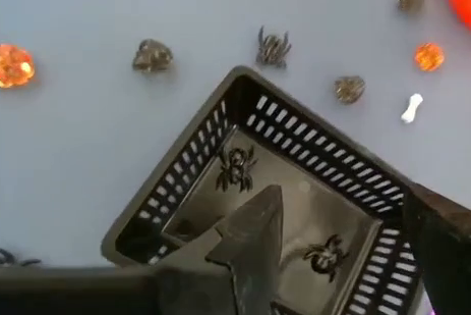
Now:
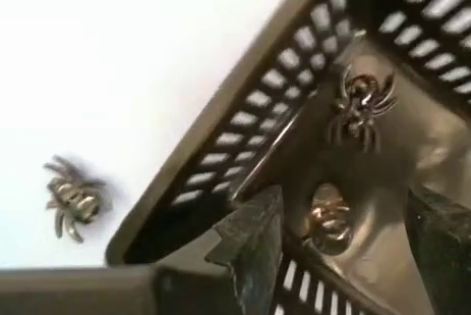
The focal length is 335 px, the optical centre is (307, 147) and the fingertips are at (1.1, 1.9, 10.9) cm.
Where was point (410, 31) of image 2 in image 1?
[261, 122]
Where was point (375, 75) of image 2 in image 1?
[244, 149]
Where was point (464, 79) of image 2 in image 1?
[291, 145]
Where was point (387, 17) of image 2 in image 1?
[249, 116]
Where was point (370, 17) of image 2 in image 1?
[238, 117]
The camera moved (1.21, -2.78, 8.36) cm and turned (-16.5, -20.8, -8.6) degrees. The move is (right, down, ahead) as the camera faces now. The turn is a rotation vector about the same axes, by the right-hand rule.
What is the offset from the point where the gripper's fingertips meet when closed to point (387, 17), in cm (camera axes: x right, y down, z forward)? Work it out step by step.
Match in image 1: (249, 116)
Lens distortion: too large to triangulate
Depth: about 10.9 cm
Right of the camera = (x - centre x) * depth / focal length = (387 - 307) * 10.9 / 335 = 2.6 cm
Down from the camera = (y - centre y) * depth / focal length = (17 - 147) * 10.9 / 335 = -4.2 cm
From the fingertips = (right, down, depth) - fingertips = (2.6, -4.2, 10.9) - (1.1, 1.9, 10.9) = (1.5, -6.1, 0.0) cm
If I closed now, would that point be between the fingertips? no
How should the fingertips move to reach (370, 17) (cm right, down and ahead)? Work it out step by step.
Match in image 1: (238, 117)
Lens distortion: small
With the camera's turn undone = (238, 117) rotated by (16.5, 20.8, 8.6) degrees = (374, 13)
Parallax in x = 374 - 370 = 4 px, too small to triangulate
Depth: about 11.4 cm
Right of the camera = (x - centre x) * depth / focal length = (370 - 307) * 11.4 / 335 = 2.1 cm
Down from the camera = (y - centre y) * depth / focal length = (17 - 147) * 11.4 / 335 = -4.4 cm
From the fingertips = (right, down, depth) - fingertips = (2.1, -4.4, 11.4) - (1.1, 1.9, 10.9) = (1.0, -6.3, 0.5) cm
If I closed now, would that point be between the fingertips? no
